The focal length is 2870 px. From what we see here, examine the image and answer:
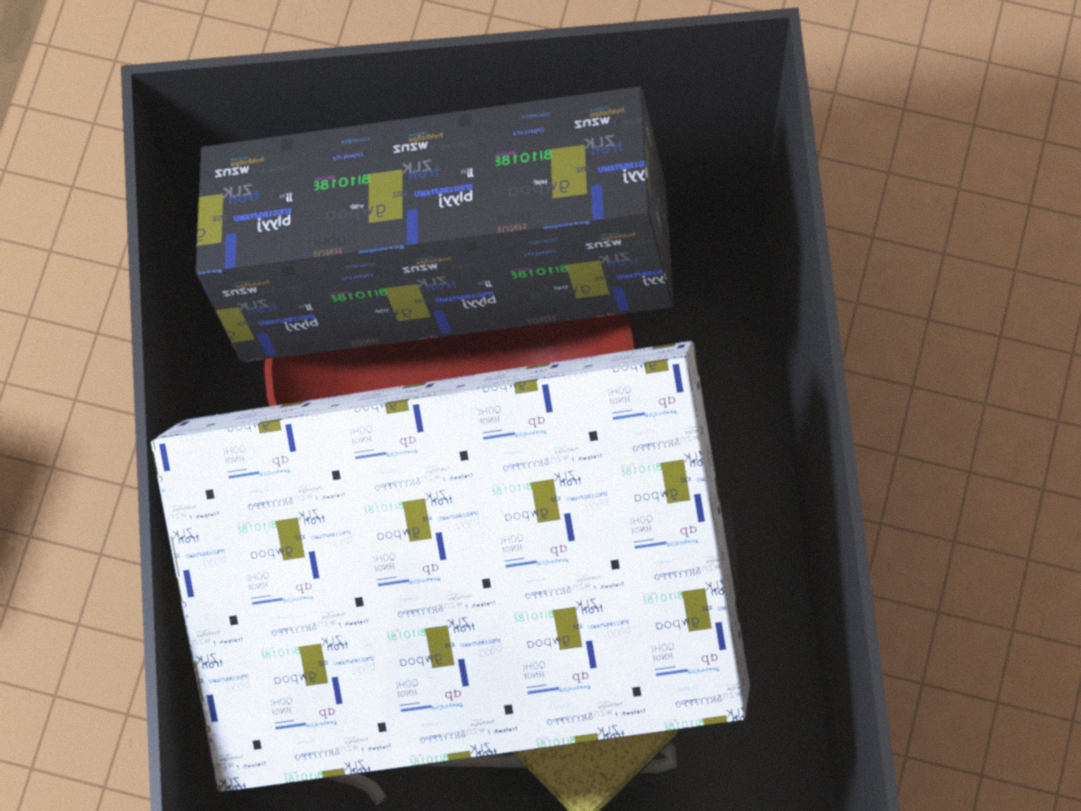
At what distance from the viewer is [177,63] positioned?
126.4cm

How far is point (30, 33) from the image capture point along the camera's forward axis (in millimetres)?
2515

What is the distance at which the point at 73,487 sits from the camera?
143.5 centimetres

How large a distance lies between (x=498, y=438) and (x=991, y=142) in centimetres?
42.3

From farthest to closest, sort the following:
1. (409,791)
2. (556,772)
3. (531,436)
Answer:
(409,791) > (556,772) > (531,436)

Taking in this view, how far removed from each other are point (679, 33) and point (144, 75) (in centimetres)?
23.7

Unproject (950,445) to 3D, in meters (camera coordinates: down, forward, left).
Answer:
(0.020, 1.432, -0.205)

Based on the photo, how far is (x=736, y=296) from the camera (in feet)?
4.77

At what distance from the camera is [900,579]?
1.41m

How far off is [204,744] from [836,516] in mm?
310

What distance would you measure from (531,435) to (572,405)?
0.02 metres

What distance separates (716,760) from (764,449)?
0.522 feet

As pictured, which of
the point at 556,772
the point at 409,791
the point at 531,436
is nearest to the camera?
the point at 531,436

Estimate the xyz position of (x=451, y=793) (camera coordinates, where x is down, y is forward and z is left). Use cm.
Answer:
(18.6, 137.5, 4.3)

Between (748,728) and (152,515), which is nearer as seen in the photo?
(152,515)

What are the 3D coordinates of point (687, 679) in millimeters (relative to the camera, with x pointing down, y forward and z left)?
(113, 1184, -61)

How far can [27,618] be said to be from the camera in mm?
1413

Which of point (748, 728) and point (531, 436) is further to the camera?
point (748, 728)

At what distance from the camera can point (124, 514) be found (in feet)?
4.69

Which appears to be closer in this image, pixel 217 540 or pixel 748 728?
pixel 217 540

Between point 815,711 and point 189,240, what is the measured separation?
38.9 centimetres

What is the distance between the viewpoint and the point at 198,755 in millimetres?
1293

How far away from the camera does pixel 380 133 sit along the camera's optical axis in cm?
124.8
